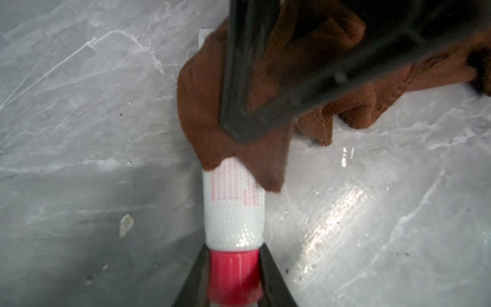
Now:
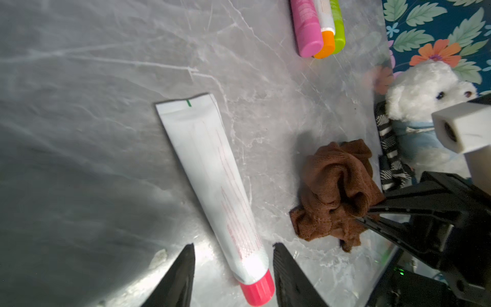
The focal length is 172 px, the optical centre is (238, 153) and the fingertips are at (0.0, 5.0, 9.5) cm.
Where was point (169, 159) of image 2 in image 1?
[100, 130]
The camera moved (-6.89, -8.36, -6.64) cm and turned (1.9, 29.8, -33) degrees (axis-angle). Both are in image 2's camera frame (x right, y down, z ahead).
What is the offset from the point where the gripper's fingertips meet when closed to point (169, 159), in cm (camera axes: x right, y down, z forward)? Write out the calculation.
Same point in image 1: (100, 130)
Lens distortion: small
With the camera's turn undone = (100, 130) rotated by (-1.9, -29.8, 33) degrees = (-84, -60)
Parallax in x = -84 - 169 = -253 px
Pixels from centre = -84 - 238 = -322 px
Depth = (focal length × move right - pixels from centre × move ahead) / parallax = (172 × (-6.89) - (-322) × (-6.64)) / (-253) = (-1185.08 - 2138.08) / (-253) = -3323.16 / (-253) = 13.1 cm
Right of the camera = (x - centre x) × depth / focal length = (169 - 238) × 13.1 / 172 = -5.3 cm
Down from the camera = (y - centre y) × depth / focal length = (159 - 153) × 13.1 / 172 = 0.5 cm
From the fingertips = (right, down, depth) - fingertips = (-5.3, 0.5, 13.1) - (0.0, 5.0, 9.5) = (-5.3, -4.5, 3.6) cm
Between the fingers? no
